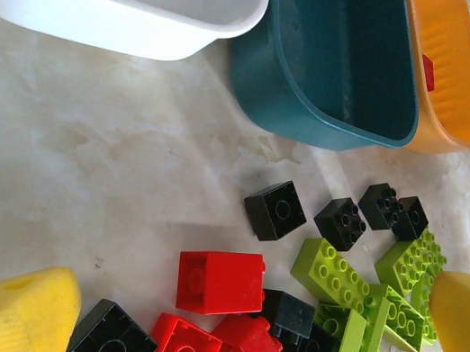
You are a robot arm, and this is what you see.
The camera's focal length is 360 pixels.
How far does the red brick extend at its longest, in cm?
About 4.9 centimetres, I think.
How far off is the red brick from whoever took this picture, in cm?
Its depth is about 18.9 centimetres.
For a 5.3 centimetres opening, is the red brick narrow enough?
Yes.
